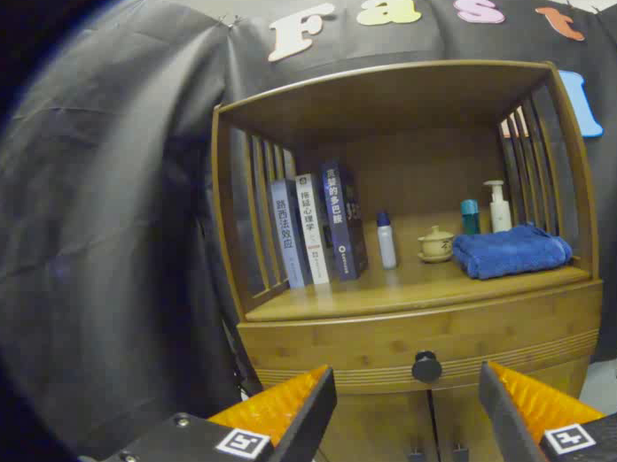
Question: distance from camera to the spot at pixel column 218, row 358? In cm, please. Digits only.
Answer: 83.2

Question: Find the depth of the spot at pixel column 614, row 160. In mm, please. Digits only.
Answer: 488

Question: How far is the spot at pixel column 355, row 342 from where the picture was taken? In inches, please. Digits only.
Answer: 14.2

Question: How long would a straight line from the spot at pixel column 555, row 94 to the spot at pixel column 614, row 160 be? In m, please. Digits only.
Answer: 0.588

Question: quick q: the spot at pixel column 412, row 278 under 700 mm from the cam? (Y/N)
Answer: Y.

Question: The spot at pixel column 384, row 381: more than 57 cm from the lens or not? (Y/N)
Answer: N.

